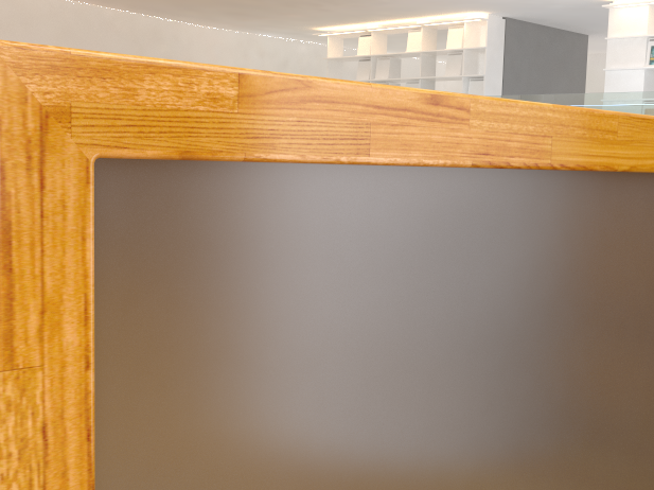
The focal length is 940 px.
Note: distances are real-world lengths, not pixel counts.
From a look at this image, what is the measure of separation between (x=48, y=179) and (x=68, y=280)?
5 cm

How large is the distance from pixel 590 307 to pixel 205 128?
42 centimetres

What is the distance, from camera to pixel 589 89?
588 inches

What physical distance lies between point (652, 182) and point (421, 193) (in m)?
0.31

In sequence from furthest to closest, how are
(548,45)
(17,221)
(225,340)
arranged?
(548,45) > (225,340) > (17,221)

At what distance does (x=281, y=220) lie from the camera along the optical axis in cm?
54

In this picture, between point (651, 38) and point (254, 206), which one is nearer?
point (254, 206)

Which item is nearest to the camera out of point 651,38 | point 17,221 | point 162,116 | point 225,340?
point 17,221

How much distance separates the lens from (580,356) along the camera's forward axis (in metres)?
0.77

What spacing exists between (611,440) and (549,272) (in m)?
0.19

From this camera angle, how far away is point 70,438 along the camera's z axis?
1.48 feet

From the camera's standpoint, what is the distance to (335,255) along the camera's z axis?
57 cm

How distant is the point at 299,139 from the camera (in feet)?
1.75

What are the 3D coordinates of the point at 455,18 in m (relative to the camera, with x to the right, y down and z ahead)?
(1.61, -2.84, 11.79)

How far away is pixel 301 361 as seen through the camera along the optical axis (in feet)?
1.84

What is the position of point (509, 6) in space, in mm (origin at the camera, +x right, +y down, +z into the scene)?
(2090, -2725, 10737)

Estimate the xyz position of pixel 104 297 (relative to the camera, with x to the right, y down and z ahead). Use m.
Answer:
(-0.11, 0.03, 0.47)

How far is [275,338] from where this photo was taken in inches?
21.4

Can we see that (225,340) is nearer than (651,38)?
Yes

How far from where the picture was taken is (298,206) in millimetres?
548

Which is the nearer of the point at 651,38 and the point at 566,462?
the point at 566,462

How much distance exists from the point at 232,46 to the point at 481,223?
13.6 m

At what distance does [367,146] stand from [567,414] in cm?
33
